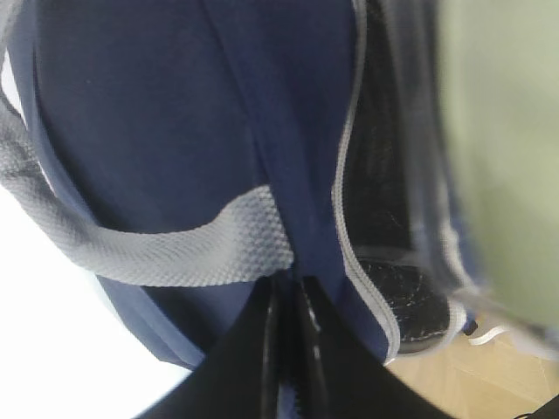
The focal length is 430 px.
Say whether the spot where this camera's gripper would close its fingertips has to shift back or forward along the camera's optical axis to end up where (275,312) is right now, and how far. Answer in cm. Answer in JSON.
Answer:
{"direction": "back", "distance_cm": 2.3}

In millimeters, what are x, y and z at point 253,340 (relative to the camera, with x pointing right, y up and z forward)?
(-5, -28, 84)

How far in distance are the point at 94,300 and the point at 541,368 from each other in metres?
1.660

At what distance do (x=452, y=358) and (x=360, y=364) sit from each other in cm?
144.3

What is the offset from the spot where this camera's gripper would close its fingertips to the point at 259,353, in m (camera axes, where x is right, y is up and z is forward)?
(-0.006, 0.006, -0.040)

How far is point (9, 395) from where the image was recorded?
260 mm

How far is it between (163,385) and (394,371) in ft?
3.584

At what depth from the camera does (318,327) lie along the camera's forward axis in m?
0.088

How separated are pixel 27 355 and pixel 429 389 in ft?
4.190

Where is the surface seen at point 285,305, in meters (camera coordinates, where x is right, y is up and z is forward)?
(0.001, -0.027, 0.106)

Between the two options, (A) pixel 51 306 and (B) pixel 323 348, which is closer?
(B) pixel 323 348

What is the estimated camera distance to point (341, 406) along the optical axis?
2.48 inches

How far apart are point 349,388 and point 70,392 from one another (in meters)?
0.268

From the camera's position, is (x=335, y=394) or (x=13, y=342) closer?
(x=335, y=394)

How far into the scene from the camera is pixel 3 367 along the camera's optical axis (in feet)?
0.853

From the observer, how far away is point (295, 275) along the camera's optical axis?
107 millimetres

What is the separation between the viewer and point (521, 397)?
144.5cm

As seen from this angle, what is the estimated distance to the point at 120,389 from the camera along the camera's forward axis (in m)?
0.286

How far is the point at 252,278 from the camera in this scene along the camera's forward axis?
11.1 cm

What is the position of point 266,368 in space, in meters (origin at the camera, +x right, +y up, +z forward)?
(-0.002, -0.031, 0.077)

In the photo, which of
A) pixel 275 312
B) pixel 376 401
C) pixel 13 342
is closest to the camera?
pixel 376 401

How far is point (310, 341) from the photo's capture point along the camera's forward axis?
0.276 feet

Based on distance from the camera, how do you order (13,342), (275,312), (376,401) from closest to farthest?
(376,401) → (275,312) → (13,342)

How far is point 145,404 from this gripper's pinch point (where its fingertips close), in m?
0.222

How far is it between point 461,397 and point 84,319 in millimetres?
1376
